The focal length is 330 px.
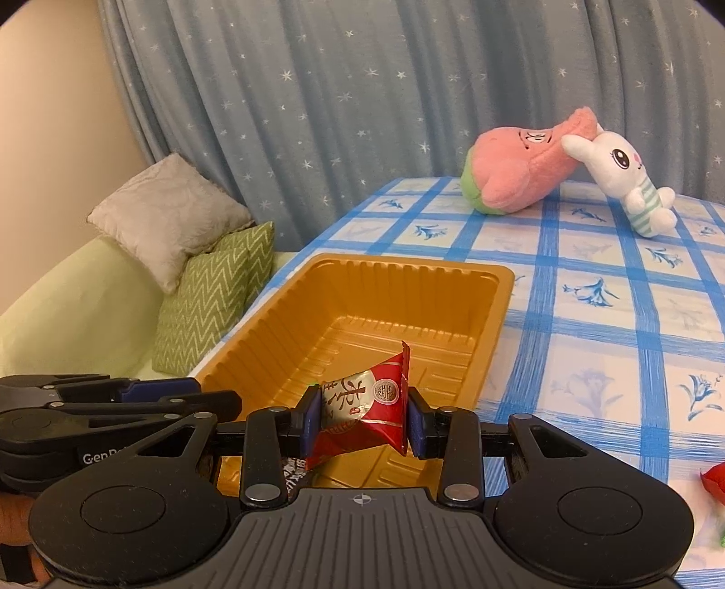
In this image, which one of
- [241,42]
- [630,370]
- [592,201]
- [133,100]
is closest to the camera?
[630,370]

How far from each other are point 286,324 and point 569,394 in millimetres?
265

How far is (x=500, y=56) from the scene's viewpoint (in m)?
0.526

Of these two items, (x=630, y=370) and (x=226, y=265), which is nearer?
(x=630, y=370)

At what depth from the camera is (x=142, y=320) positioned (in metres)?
0.982

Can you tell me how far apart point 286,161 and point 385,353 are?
2.874 feet

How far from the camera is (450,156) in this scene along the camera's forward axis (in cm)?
70.0

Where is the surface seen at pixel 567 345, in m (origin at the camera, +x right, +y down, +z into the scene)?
(0.187, 0.029, 0.266)

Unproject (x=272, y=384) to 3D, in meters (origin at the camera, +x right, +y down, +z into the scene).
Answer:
(-0.085, 0.067, 0.309)

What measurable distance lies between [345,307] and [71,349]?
95.8 centimetres

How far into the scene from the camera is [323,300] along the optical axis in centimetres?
36.8

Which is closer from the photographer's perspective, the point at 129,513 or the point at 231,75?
the point at 129,513

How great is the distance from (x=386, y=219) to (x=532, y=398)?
1.332 ft

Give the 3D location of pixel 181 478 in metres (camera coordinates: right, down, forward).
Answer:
(-0.037, 0.034, 0.056)

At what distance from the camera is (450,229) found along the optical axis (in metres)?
0.482

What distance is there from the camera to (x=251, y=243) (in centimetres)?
93.6

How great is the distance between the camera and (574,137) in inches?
13.26

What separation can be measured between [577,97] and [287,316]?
0.625m

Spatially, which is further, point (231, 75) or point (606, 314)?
point (231, 75)

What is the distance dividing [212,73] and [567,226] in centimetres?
107.7

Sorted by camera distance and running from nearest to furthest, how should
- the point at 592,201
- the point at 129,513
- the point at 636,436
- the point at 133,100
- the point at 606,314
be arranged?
the point at 129,513, the point at 636,436, the point at 606,314, the point at 592,201, the point at 133,100

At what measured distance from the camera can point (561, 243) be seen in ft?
1.273

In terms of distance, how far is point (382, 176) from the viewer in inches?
32.19
